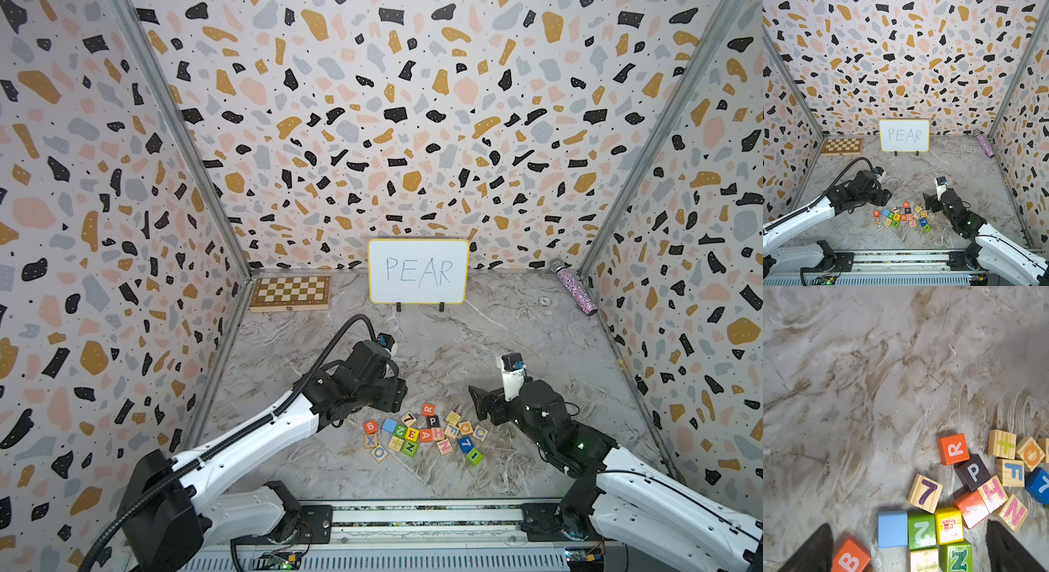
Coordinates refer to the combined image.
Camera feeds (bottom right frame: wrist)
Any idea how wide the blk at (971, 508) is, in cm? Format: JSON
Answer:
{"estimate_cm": 3}
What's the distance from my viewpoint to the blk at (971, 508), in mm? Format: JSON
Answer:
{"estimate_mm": 236}
